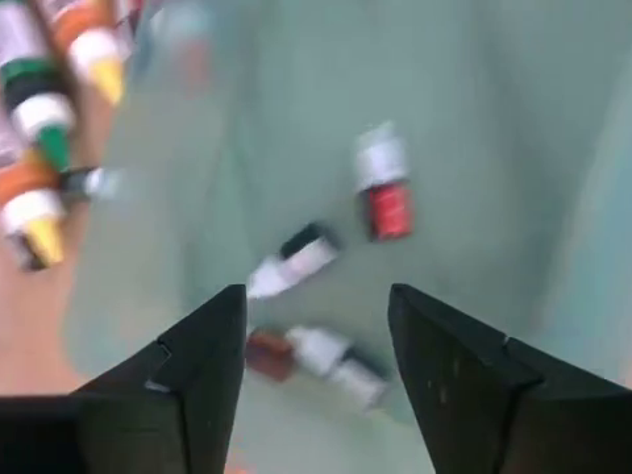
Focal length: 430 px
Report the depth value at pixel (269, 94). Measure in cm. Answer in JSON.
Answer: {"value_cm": 21.7}
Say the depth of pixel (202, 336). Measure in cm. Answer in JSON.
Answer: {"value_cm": 7.6}
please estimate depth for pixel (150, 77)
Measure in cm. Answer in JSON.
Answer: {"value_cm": 23.7}
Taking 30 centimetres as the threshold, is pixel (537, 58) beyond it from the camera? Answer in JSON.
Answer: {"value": false}
